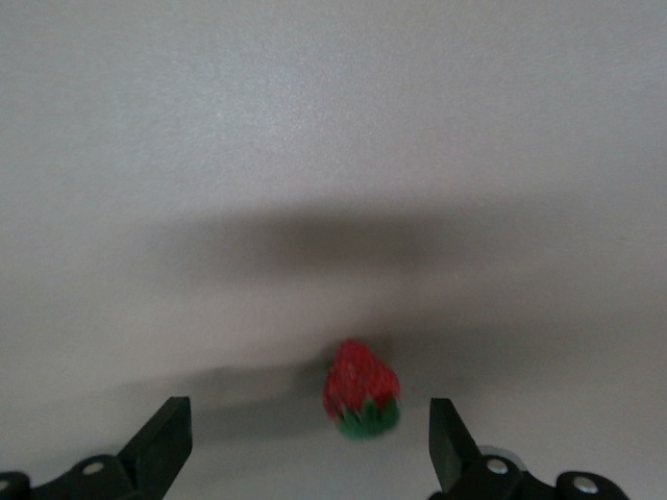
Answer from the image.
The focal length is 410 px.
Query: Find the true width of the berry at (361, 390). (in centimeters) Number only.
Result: 3.2
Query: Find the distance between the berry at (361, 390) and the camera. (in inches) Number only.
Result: 6.3
